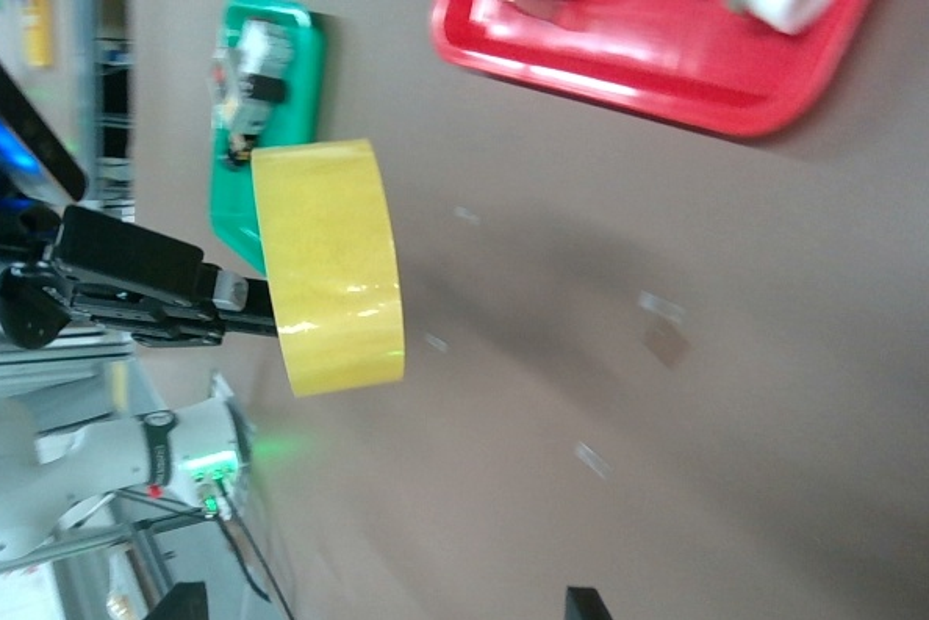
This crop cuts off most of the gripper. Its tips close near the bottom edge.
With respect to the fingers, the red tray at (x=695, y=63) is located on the right.
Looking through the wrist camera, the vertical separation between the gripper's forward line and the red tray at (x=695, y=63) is 22.8 centimeters up.
